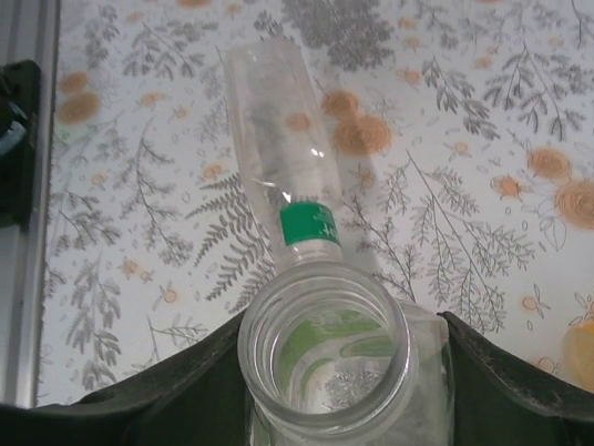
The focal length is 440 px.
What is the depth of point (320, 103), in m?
0.370
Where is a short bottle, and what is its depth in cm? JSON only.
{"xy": [340, 433], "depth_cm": 11.2}
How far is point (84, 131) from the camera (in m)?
0.382
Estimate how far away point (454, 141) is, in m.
0.336
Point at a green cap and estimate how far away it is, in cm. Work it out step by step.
Position in the image: (305, 222)
Opposite edges: (281, 223), (334, 222)
Apparent size = sqrt((334 - 281)^2 + (223 - 222)^2) = 53 px
Actual size: about 3.1 cm
Depth = focal length * actual size / apparent size = 440 * 3.1 / 53 = 25.7 cm
